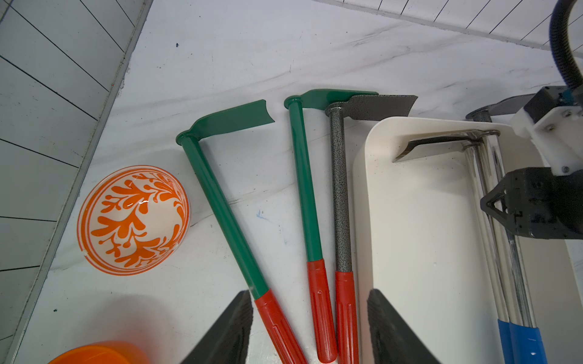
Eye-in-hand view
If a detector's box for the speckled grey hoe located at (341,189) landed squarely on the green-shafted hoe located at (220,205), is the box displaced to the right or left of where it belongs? left
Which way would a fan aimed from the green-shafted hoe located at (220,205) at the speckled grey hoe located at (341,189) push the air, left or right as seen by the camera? right
